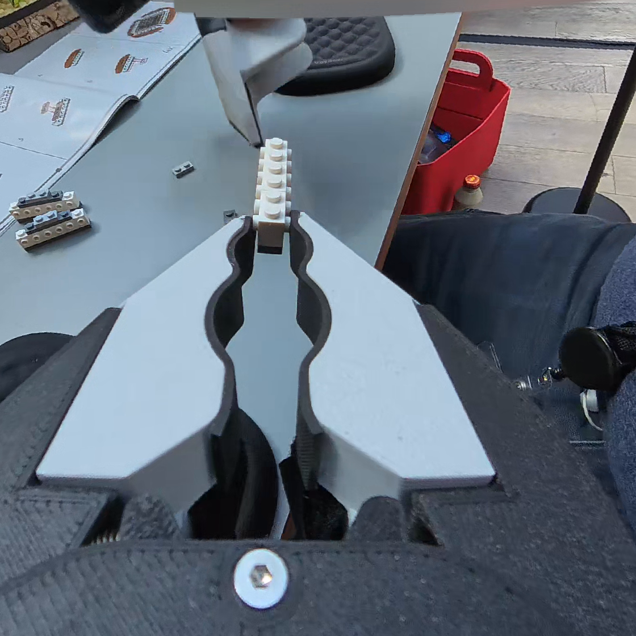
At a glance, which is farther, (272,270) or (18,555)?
(272,270)

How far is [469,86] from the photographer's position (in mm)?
1214

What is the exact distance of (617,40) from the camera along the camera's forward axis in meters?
1.676

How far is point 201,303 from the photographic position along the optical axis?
0.095 metres

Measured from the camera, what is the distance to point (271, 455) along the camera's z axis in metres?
0.220

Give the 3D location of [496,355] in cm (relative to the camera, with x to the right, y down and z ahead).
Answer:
(12.8, 2.4, 36.0)

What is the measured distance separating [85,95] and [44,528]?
1.448 feet

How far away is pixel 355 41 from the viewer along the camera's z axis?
39.0 cm

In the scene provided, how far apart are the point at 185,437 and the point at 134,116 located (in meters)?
0.400

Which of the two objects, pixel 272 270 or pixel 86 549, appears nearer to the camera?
pixel 86 549

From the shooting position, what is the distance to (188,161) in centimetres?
34.3

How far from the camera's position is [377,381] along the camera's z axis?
0.268ft

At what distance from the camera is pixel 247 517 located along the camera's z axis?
0.196 metres

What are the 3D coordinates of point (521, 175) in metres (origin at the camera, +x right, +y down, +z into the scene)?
(0.572, -0.423, 1.339)

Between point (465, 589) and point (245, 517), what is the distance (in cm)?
15.7

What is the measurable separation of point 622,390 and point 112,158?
0.374 m

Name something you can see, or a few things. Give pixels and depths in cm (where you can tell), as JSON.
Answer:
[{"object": "open instruction booklet", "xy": [37, 139], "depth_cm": 36.8}, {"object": "red bin", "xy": [461, 128]}, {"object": "white studded lego strip", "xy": [274, 181], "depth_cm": 14.1}, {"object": "grey table", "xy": [143, 275]}]
